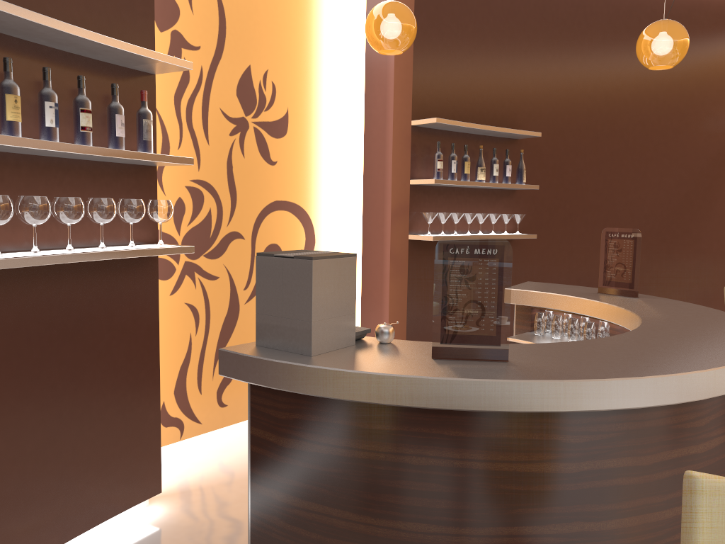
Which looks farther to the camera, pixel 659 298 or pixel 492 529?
pixel 659 298

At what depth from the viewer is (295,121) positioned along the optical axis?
4.89m

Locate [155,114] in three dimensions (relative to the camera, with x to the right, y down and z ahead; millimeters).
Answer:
(-1024, -779, 3105)

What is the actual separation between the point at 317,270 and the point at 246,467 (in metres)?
2.22

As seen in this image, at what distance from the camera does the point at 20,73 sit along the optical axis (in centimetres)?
247

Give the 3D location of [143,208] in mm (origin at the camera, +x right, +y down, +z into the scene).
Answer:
(-996, -288, 2853)

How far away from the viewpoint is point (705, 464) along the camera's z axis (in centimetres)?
219

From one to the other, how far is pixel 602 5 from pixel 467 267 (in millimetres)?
4898

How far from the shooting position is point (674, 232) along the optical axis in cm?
646

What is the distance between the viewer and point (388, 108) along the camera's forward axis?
5854 millimetres

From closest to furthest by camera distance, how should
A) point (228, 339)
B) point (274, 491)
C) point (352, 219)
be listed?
point (274, 491)
point (228, 339)
point (352, 219)

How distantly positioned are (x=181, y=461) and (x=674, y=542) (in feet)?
9.42

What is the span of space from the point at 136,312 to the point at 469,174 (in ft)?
9.62

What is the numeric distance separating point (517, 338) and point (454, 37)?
254 cm

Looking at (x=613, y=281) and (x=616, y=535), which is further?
(x=613, y=281)

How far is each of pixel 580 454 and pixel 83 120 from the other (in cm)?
226

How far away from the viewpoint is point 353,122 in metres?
5.41

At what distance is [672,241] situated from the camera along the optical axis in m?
6.47

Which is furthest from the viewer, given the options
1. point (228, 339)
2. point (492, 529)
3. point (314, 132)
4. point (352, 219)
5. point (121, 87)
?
point (352, 219)

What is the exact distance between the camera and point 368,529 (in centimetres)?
205

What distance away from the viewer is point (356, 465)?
6.70 feet

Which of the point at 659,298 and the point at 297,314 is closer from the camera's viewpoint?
the point at 297,314

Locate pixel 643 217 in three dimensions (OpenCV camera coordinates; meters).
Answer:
(2.83, -0.55, 6.32)
